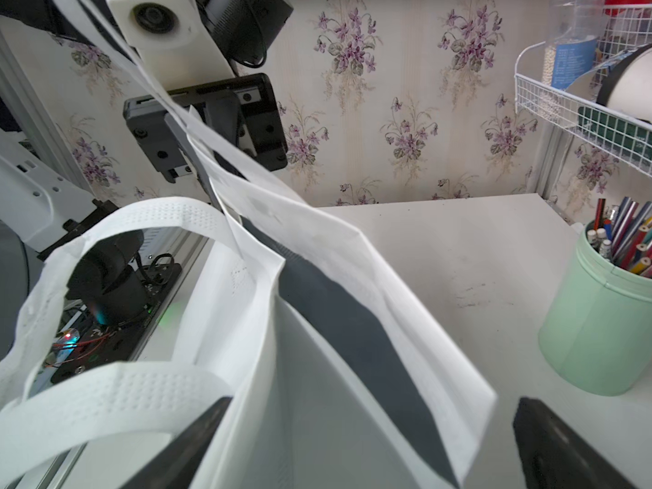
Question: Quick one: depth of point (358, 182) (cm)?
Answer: 70.8

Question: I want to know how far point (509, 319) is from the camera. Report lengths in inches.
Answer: 15.6

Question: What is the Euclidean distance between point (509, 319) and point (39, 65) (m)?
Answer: 0.887

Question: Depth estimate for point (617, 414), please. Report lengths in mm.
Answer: 284

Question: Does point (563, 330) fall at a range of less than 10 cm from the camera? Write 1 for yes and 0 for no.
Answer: 0

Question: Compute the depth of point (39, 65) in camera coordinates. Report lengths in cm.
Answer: 63.3

